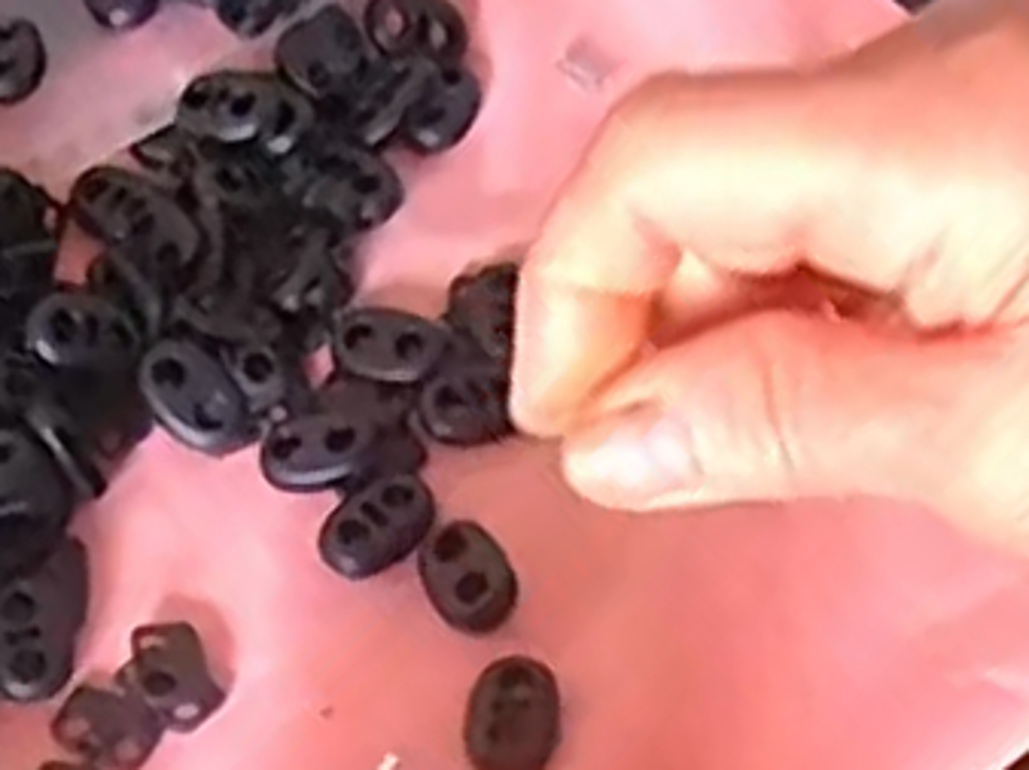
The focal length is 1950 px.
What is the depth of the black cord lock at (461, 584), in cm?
33.4
